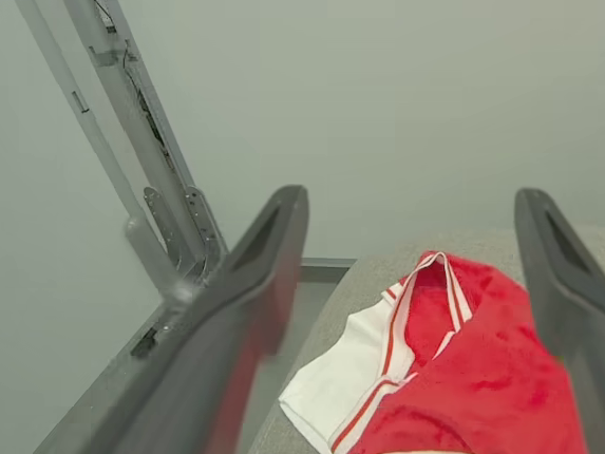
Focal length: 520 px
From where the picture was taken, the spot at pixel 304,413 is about 377 millimeters away.
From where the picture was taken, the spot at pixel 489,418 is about 269 millimeters away.
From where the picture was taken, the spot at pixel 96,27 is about 832 millimeters away.
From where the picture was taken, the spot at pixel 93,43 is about 832 millimeters away.
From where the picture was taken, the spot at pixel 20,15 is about 739 millimeters away.
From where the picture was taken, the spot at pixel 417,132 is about 745 millimeters away.
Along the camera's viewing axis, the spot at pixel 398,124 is 750 millimeters out.
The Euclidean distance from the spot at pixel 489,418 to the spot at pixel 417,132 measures 539 millimeters.
